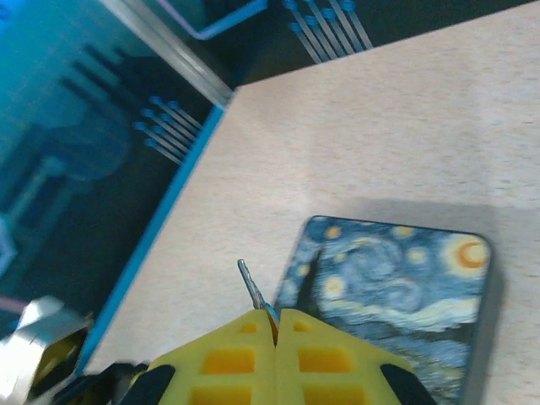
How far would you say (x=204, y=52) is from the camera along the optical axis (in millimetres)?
767

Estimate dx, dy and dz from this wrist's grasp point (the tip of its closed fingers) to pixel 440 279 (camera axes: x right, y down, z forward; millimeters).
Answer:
(123, 20, 148)

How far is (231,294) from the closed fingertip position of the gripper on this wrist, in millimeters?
405

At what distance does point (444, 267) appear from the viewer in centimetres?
24.3

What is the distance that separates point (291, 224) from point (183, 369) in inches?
16.30

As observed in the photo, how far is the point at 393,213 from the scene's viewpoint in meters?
0.378

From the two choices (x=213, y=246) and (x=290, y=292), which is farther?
(x=213, y=246)

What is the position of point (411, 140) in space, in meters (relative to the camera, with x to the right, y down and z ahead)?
(0.176, -0.082, 0.413)

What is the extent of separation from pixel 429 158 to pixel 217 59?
0.572 m

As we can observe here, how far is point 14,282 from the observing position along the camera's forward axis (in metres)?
0.618

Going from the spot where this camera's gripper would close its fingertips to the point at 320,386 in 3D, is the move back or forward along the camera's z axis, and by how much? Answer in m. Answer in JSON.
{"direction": "back", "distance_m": 0.034}

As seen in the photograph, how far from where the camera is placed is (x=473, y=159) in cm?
34.9

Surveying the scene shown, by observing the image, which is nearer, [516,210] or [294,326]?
[294,326]

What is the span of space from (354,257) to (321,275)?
0.036m

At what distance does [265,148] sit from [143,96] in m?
0.344

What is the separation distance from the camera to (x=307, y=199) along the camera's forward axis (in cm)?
47.9

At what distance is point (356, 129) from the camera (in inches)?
19.07

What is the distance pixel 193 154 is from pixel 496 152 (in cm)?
66.1

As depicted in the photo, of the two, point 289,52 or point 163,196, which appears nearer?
point 289,52

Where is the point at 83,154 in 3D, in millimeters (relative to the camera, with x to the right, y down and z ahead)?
(-389, -106, 681)

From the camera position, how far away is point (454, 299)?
9.02 inches

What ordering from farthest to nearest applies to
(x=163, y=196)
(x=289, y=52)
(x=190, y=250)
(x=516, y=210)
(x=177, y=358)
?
1. (x=163, y=196)
2. (x=289, y=52)
3. (x=190, y=250)
4. (x=516, y=210)
5. (x=177, y=358)

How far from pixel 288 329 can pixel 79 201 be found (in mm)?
727

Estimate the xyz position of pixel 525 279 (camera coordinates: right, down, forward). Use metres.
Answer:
(0.211, 0.061, 0.271)

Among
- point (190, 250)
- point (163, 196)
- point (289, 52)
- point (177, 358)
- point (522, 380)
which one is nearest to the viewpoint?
point (177, 358)

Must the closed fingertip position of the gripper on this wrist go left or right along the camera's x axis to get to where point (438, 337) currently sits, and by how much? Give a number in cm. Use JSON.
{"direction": "right", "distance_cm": 11.3}

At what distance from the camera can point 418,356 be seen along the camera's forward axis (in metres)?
0.226
